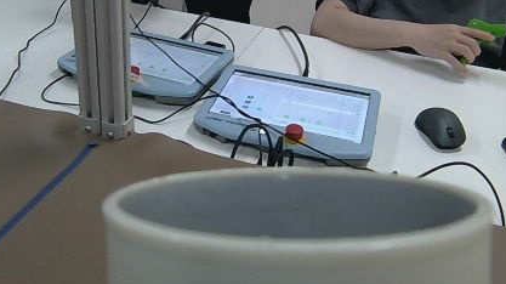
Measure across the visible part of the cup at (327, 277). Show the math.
Actual size ≈ 7.5 cm
Endpoints: (108, 277), (489, 277)
Size in the image = 489 − 108 = 381 px
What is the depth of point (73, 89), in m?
1.061
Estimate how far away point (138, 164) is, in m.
0.691
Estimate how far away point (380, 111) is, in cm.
105.2
